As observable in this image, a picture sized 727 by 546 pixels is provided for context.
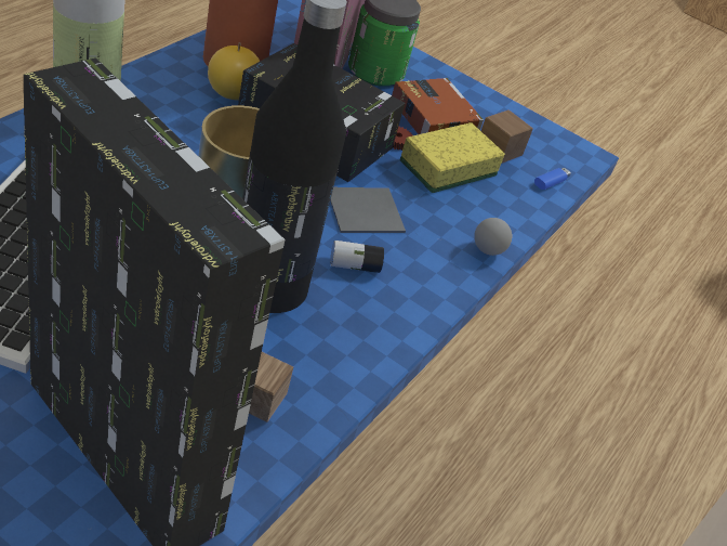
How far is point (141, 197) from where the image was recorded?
1.747 ft

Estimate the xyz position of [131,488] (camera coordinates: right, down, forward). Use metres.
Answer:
(-0.166, 0.154, 0.695)

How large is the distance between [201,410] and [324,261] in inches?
15.63

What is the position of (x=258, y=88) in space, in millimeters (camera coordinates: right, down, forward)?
(-117, -205, 1076)

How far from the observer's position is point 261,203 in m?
0.82

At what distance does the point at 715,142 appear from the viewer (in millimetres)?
2652

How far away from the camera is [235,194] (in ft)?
1.81

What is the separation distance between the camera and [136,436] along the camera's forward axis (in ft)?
2.15

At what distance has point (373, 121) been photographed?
105.4 centimetres

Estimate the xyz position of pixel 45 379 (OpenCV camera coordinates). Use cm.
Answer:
(-24.6, 8.3, 75.3)

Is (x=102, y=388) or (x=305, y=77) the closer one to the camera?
(x=102, y=388)

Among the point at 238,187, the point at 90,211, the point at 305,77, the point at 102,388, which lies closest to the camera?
the point at 90,211

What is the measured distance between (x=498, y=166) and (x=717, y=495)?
917 millimetres

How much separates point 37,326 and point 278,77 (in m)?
0.46

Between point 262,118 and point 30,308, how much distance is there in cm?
23.3

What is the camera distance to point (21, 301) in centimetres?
82.5

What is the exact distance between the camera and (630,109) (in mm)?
2683

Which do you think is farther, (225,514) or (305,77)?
(305,77)

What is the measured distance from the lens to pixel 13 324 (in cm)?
80.7

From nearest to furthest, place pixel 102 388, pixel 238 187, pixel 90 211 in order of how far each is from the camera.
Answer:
1. pixel 90 211
2. pixel 102 388
3. pixel 238 187

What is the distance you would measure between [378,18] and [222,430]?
0.70 metres

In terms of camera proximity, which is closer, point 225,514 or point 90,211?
point 90,211

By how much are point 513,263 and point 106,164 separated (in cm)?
57.3
